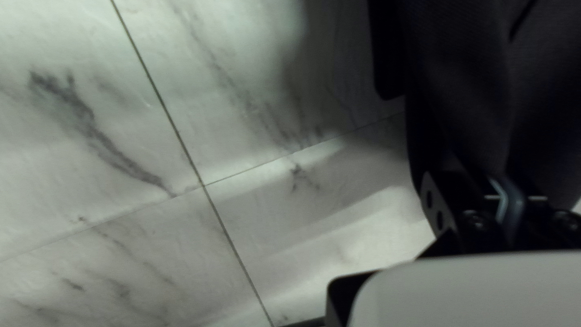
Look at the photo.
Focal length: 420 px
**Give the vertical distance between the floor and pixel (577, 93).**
1.4 in

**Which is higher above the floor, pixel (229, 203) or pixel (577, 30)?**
pixel (577, 30)

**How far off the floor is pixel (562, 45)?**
1.0 in

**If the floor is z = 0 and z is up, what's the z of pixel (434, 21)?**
1.3 in

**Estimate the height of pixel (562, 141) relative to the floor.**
1.6 in

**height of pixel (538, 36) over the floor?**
0.9 in

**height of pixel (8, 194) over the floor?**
0.0 in

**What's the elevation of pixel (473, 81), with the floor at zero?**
1.6 in

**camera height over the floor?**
5.3 in

